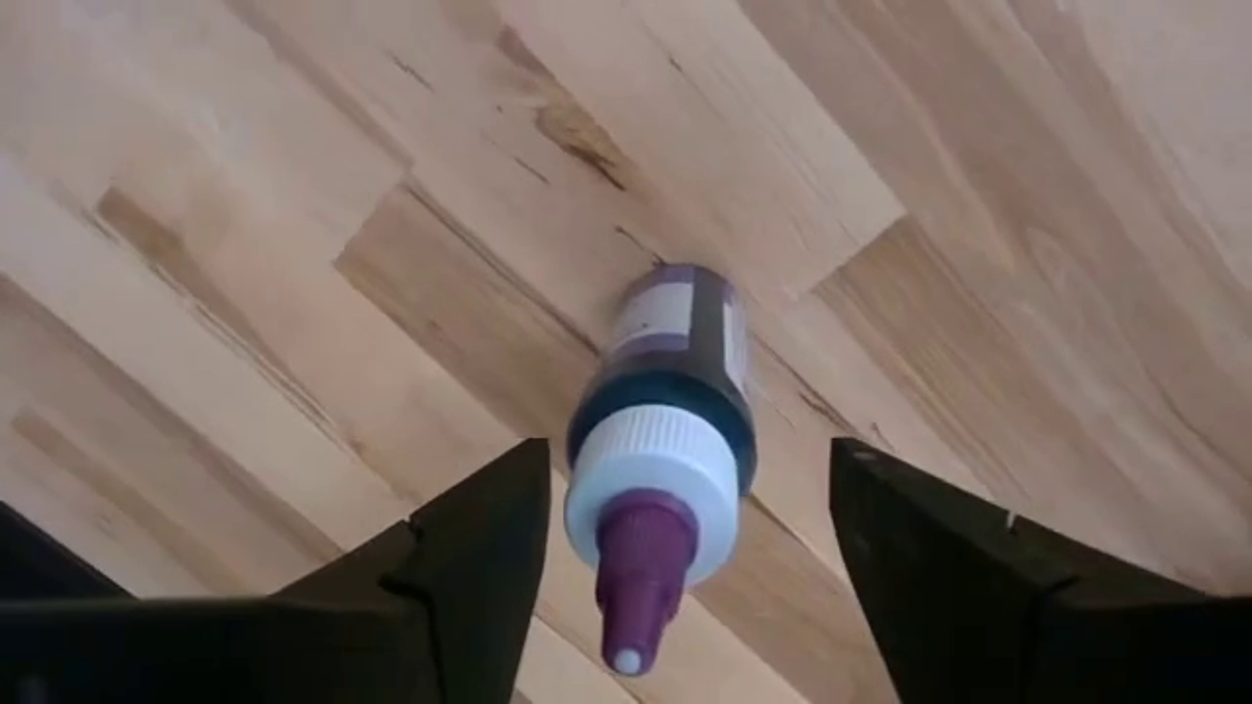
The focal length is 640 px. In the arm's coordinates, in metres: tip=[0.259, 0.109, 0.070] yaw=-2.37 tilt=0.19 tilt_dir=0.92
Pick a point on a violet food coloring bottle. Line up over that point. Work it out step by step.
Violet food coloring bottle: pixel (668, 372)
Spot straight below the gripper: (696, 461)
Gap right in the picture ≈ -0.006 m
Gap up in the picture ≈ 0.015 m
Picture right, in the arm's axes = (cos(yaw), sin(yaw)) = (cos(-2.37), sin(-2.37)) = (-0.717, -0.697)
Picture up, in the arm's axes = (-sin(yaw), cos(yaw)) = (0.697, -0.717)
Move = gap right × picture right + gap up × picture up = -0.006 × (-0.717, -0.697) + 0.015 × (0.697, -0.717) = (0.015, -0.007) m
New position = tip + move = (0.259, 0.109) + (0.015, -0.007) = (0.274, 0.102) m
Length of the move = √(0.015² + (-0.007)²) = 0.017 m
Lined up already (within 0.02 m)? 0.017 < 0.02, so yes
